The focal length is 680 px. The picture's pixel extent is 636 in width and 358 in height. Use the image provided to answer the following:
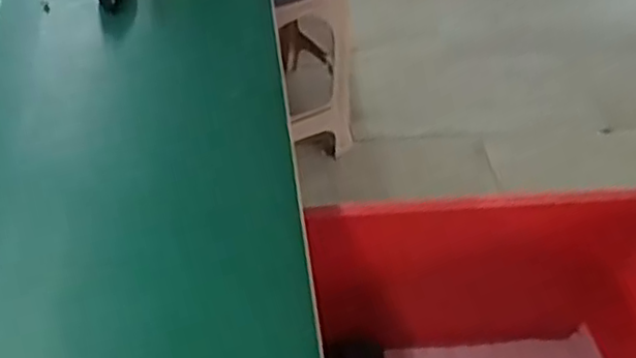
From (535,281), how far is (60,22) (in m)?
0.69

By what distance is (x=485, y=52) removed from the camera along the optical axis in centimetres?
210.8

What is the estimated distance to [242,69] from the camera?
2.276 feet

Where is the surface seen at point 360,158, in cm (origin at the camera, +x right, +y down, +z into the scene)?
(8.4, -4.0, 162.8)

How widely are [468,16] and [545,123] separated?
0.43 meters

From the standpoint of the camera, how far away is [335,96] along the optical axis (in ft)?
5.08

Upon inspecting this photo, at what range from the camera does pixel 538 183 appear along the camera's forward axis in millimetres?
1994

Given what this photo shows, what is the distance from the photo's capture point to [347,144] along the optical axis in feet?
5.38

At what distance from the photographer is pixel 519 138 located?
2016 mm

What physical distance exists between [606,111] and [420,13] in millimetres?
702

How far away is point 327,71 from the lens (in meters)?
1.66

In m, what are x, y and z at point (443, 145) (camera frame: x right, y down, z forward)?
(0.243, -0.061, 1.527)

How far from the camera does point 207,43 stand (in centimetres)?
71.8

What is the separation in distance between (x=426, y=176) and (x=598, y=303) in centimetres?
59.1

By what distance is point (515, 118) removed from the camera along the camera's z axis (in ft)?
6.60

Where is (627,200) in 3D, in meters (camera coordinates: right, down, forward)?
(0.348, 0.032, 0.897)

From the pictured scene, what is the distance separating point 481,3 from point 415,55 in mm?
251
